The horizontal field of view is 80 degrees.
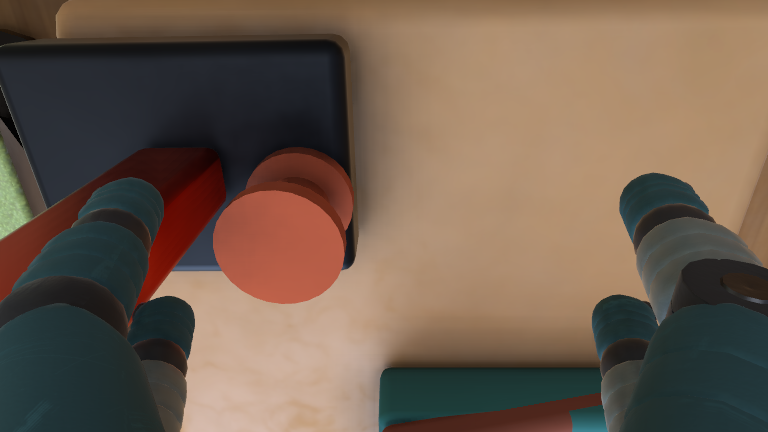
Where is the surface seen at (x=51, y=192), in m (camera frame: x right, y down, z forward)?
(-0.166, -0.012, 0.231)

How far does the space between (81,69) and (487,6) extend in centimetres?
19.1

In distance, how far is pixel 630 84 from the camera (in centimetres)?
24.1

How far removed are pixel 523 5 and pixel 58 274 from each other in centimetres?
22.6

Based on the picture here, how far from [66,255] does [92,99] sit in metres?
0.16

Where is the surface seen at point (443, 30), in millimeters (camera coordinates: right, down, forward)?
(30, -93, 231)

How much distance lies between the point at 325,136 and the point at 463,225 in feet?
0.35

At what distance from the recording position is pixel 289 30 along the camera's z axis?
0.764 feet

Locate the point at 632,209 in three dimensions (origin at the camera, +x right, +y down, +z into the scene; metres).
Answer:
(0.057, -0.002, 0.107)

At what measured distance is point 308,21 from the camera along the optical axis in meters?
0.23

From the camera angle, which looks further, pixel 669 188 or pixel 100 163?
pixel 100 163

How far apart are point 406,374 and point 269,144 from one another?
0.19m

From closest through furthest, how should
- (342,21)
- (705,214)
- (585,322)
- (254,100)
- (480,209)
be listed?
(705,214) → (254,100) → (342,21) → (480,209) → (585,322)

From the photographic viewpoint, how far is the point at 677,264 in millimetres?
80

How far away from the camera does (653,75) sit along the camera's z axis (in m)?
0.24

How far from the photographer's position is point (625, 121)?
250mm

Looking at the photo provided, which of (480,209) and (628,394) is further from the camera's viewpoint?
(480,209)

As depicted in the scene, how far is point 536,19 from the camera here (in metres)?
0.23

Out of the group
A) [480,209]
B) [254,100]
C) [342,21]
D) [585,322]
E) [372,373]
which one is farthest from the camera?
[372,373]

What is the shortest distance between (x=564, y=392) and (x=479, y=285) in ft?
0.30

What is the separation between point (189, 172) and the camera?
18.8cm

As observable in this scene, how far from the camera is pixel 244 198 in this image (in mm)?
173

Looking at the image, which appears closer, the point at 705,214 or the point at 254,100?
the point at 705,214
